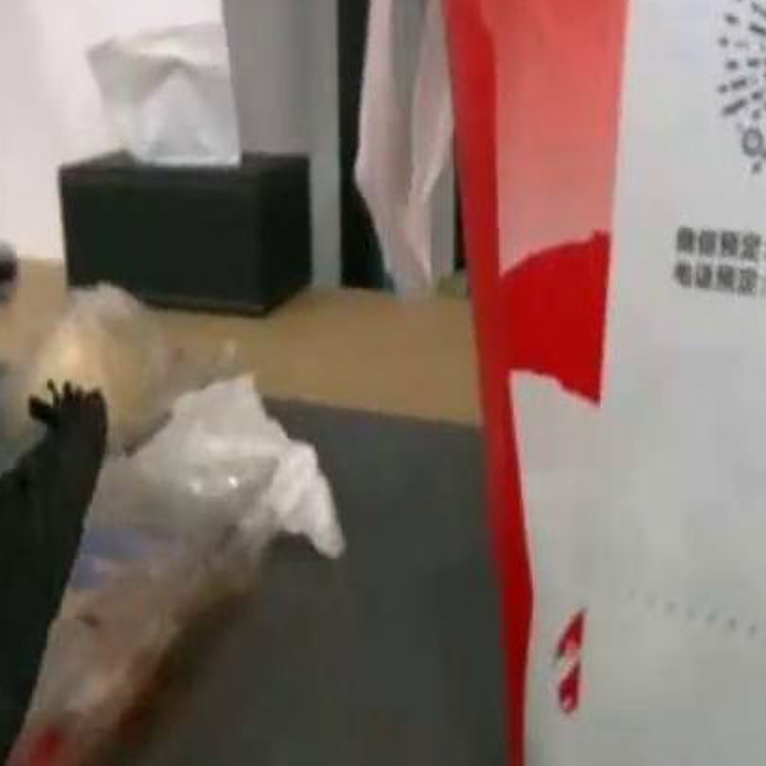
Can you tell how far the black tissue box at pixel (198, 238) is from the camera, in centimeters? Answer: 82
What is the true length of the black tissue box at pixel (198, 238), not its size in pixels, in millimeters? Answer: 227
